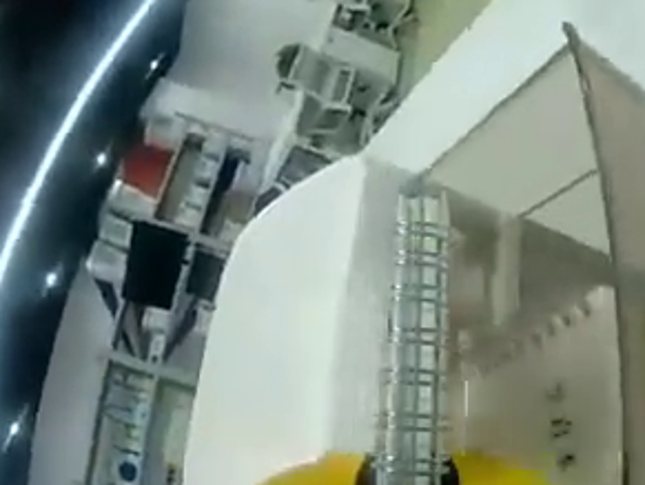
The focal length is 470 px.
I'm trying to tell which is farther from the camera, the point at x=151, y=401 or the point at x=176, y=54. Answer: That's the point at x=176, y=54.
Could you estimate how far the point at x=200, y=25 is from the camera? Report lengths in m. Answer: About 5.01 m from the camera.
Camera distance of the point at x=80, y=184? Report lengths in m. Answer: Roughly 4.42 m from the viewpoint.
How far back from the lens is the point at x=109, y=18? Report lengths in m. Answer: The depth is 3.55 m.
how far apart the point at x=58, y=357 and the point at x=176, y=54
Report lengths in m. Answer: Around 3.81 m, point to point.
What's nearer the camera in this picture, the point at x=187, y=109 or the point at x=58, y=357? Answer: That's the point at x=58, y=357.
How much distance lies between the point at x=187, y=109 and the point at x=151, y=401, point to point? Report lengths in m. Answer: approx 3.36 m
